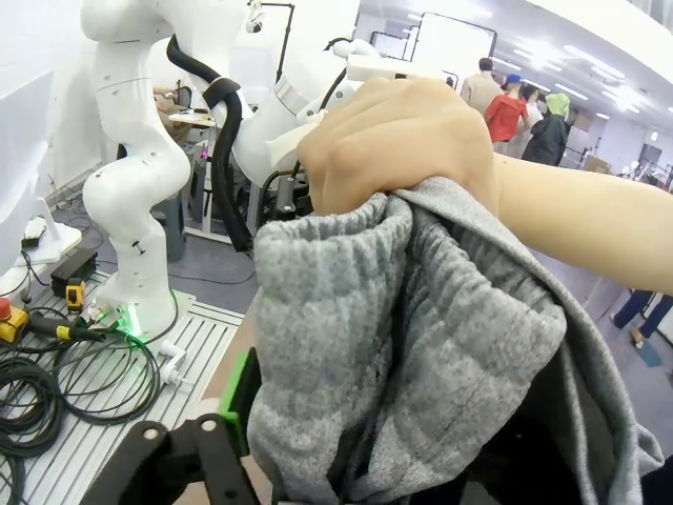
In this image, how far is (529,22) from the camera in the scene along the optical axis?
3.502m

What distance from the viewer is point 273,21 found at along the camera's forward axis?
214.2cm

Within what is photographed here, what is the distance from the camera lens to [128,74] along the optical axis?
53.3 cm

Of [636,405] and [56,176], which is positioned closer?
[636,405]

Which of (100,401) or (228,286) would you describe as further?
(228,286)

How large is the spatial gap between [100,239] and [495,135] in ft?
11.842

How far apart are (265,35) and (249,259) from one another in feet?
4.971

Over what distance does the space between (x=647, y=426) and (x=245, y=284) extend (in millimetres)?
2708

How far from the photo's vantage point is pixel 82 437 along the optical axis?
0.516 m

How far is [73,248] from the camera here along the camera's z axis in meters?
0.890

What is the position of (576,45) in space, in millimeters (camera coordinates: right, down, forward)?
(2968, -2694, 3492)

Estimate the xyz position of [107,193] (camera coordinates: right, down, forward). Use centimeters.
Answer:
(-38.3, -11.8, 55.2)

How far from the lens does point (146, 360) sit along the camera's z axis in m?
0.706

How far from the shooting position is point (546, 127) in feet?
10.639

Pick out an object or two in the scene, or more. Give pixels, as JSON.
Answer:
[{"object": "waistband", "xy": [422, 347]}]

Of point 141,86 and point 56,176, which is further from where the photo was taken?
point 56,176

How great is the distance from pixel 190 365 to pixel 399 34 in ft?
25.664

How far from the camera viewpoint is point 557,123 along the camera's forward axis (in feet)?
10.412
